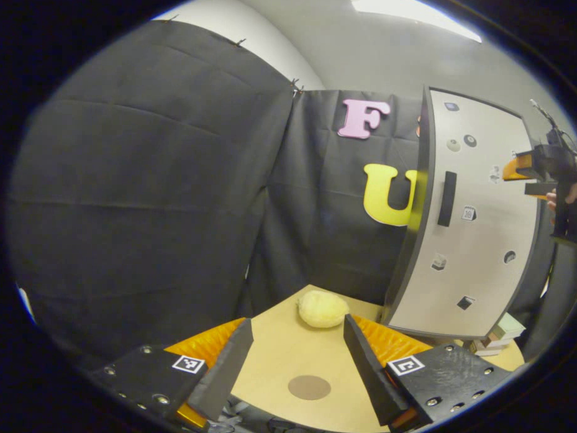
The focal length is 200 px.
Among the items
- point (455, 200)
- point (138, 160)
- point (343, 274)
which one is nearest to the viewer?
point (455, 200)

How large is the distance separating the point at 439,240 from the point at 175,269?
40.75 inches

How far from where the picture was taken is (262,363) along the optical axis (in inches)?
15.31

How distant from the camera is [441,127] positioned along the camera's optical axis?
34.4 centimetres

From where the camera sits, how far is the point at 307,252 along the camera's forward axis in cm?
92.7

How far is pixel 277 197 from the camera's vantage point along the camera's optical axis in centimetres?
101.4

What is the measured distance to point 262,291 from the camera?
1.069 meters

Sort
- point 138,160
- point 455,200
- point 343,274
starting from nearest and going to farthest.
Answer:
point 455,200, point 138,160, point 343,274

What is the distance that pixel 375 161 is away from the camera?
2.696 ft

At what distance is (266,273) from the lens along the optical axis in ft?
3.469

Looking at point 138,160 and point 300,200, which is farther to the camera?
point 300,200

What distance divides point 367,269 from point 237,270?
730 millimetres

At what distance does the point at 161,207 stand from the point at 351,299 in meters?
0.968

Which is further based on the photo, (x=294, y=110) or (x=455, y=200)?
(x=294, y=110)

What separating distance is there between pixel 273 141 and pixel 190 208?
23.86 inches

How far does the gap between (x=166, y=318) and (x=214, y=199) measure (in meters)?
0.766

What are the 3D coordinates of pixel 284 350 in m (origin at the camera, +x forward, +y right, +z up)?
(0.461, -0.016, -0.442)

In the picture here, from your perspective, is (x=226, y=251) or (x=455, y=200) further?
(x=226, y=251)

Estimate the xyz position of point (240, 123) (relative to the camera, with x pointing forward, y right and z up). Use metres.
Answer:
(0.980, -0.274, 0.591)

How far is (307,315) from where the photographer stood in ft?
1.958

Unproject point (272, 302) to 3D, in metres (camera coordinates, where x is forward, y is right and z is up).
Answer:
(1.048, -0.094, -0.558)

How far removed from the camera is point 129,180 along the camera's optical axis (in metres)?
0.558

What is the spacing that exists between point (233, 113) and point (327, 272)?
1.043 metres
